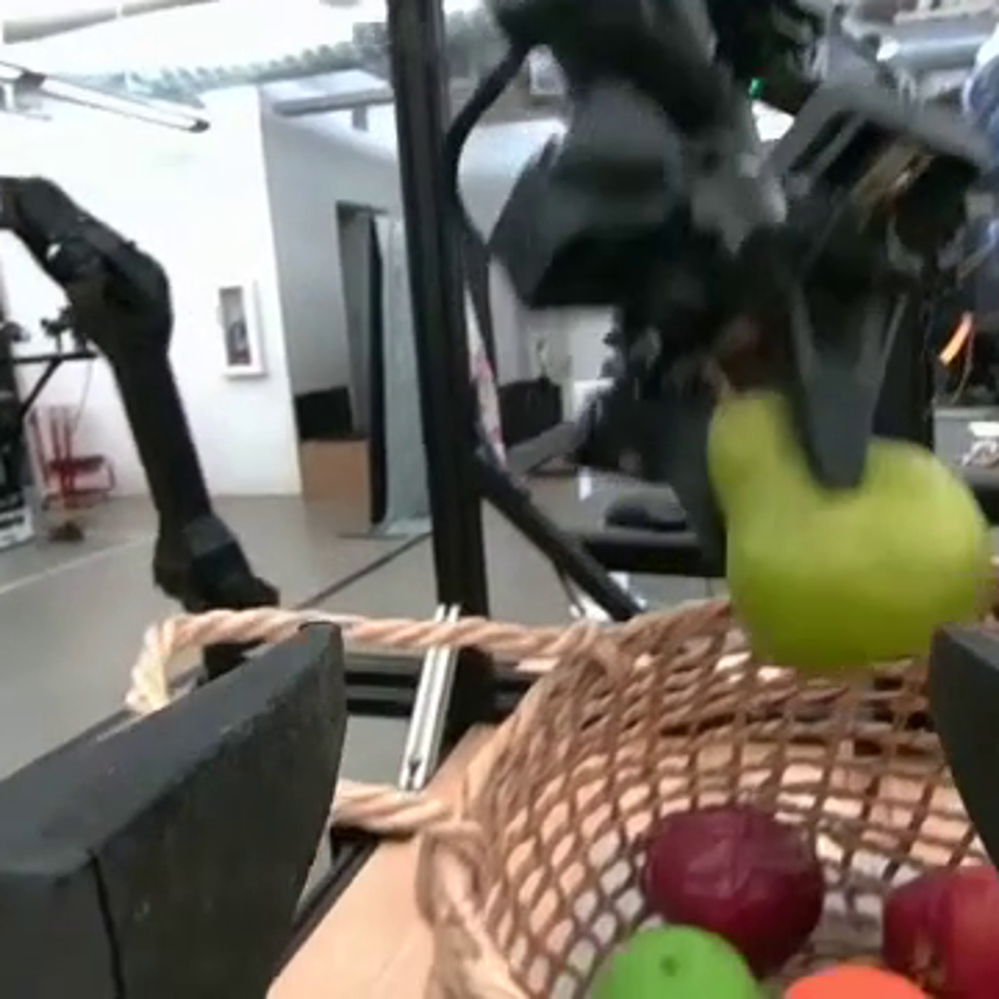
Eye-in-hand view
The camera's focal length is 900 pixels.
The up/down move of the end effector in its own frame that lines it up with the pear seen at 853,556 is 0.045 m down.
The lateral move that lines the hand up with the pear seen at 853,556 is 0.068 m to the right.
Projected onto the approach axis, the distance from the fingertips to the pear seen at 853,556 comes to 0.132 m.
